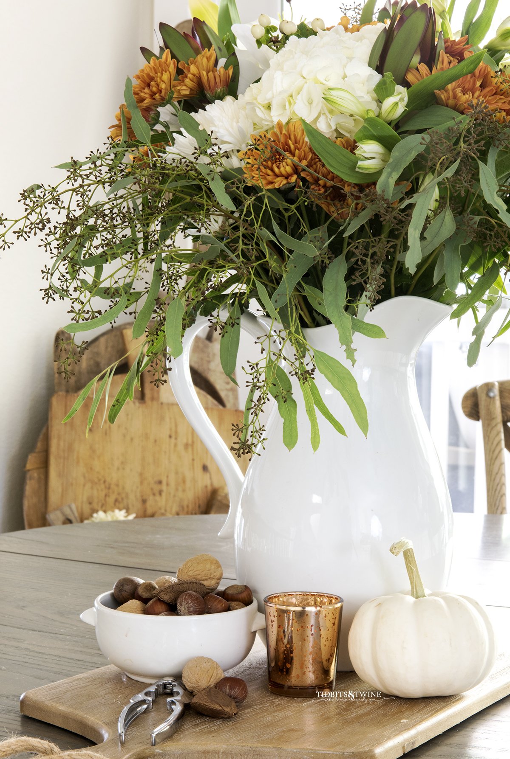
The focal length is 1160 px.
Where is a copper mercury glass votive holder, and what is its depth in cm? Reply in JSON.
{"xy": [302, 642], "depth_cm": 77.1}
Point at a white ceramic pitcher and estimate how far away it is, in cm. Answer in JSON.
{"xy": [340, 478], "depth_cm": 83.3}
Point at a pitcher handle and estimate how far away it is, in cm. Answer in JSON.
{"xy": [203, 419], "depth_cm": 92.8}
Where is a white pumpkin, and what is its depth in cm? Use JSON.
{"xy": [422, 640], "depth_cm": 75.6}
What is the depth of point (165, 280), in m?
0.801
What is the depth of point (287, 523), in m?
0.834
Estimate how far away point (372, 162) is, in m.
0.754
